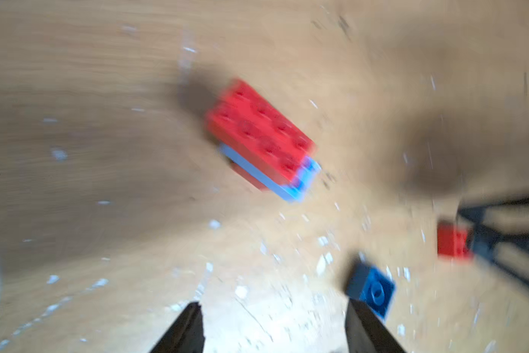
Two claims: the dark-blue square at [371, 286] is to the left of the red toy brick at [245, 122], or the dark-blue square at [371, 286] is to the right of the red toy brick at [245, 122], from the camera's view. Which direction appears in the true claim: right or left?
right

Which direction, right or left, in the camera's frame, would you tell someone to slide the dark-blue square at [371, 286] so it sits level with the gripper side to side?
left

Were the photo printed and hung upside down on a wall, which of the dark-blue square at [371, 286] or the red toy brick at [245, 122] would be seen nearer the floor?
the red toy brick

